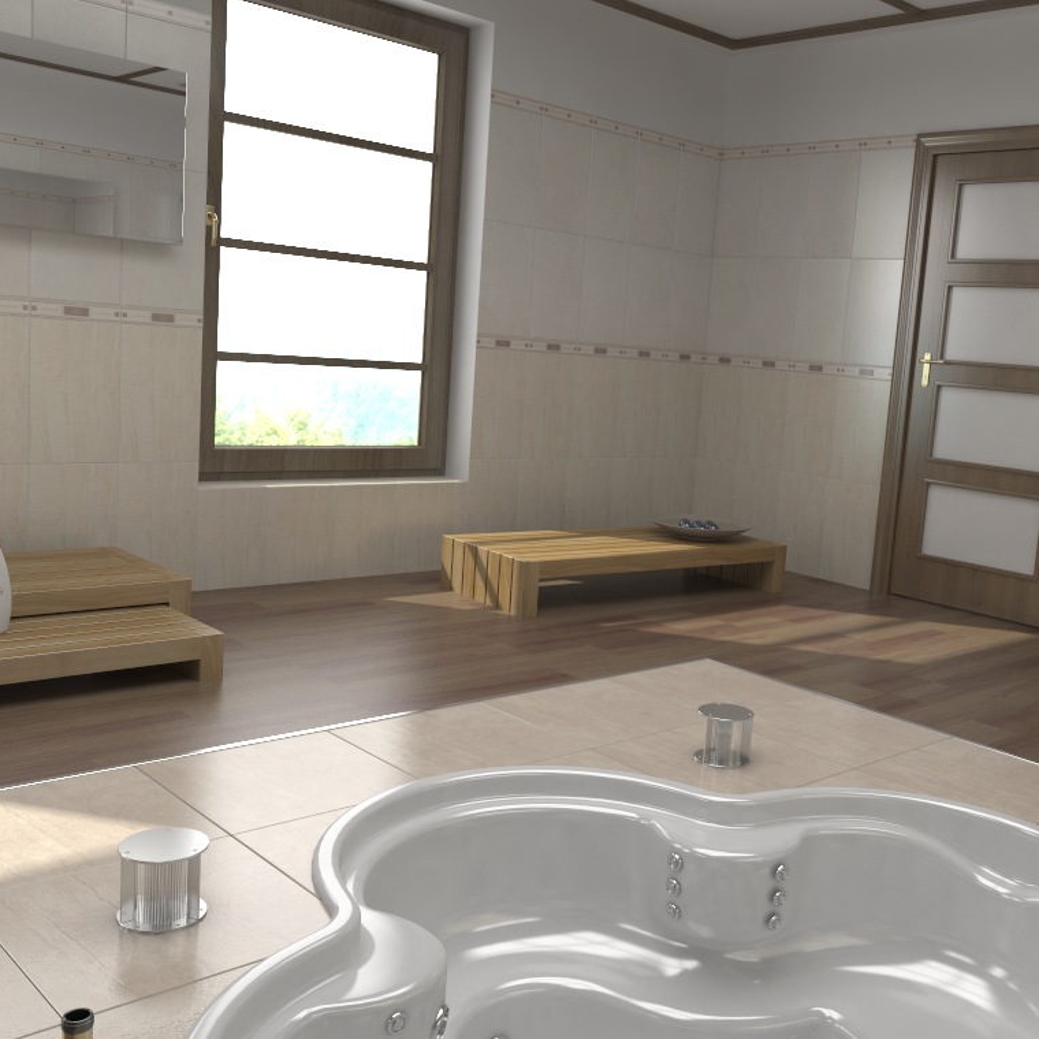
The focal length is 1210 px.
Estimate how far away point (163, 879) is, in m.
2.092
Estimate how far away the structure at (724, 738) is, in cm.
322.8
